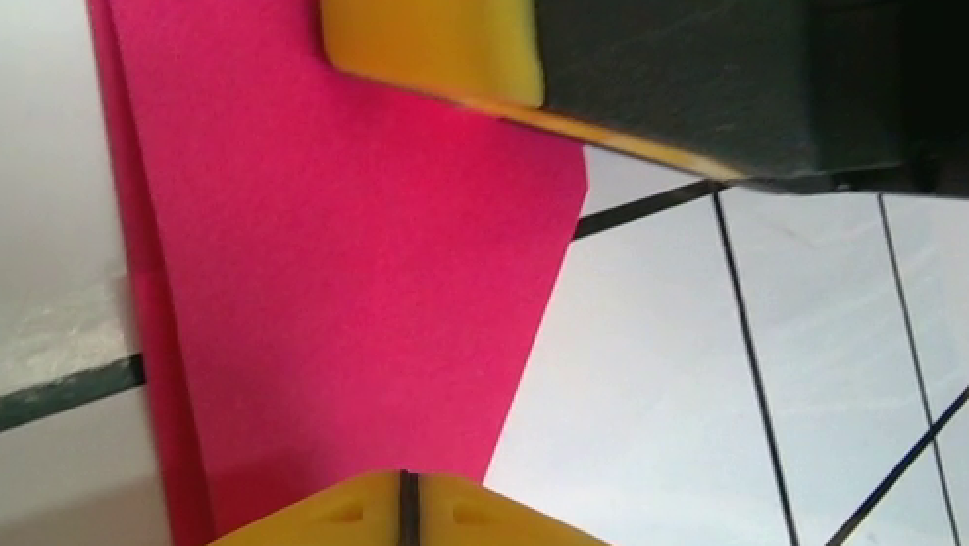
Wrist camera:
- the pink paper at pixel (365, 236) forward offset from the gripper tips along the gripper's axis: 4 centimetres.
